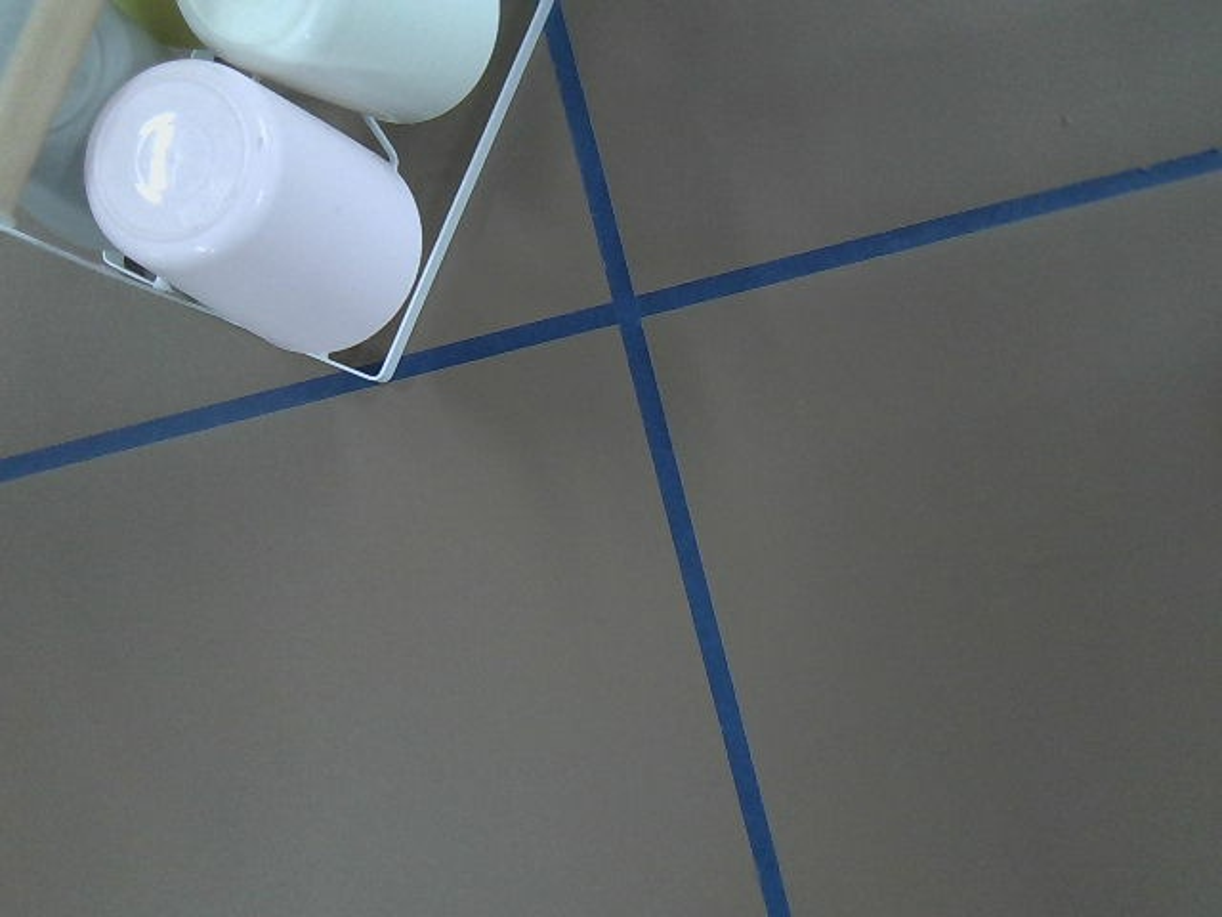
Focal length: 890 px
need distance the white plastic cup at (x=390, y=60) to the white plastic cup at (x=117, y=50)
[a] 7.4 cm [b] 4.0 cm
a
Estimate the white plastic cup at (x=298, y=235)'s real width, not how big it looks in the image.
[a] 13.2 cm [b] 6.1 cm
b
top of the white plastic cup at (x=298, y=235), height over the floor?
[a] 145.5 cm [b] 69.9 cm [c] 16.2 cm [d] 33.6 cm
c
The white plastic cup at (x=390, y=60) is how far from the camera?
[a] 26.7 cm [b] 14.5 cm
a
